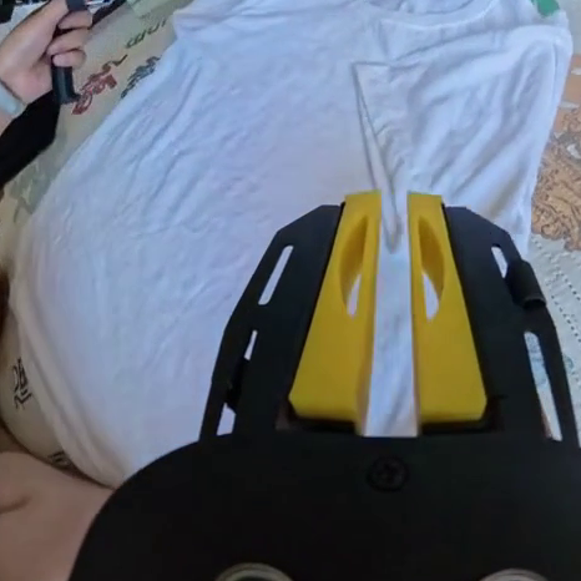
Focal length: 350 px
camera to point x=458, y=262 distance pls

Somewhere near 82 mm.

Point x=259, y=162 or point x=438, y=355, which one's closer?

Point x=438, y=355 is closer to the camera.

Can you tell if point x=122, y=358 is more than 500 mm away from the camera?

no

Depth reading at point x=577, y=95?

Its depth is about 191 mm.

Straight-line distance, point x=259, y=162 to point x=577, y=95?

roughly 293 mm

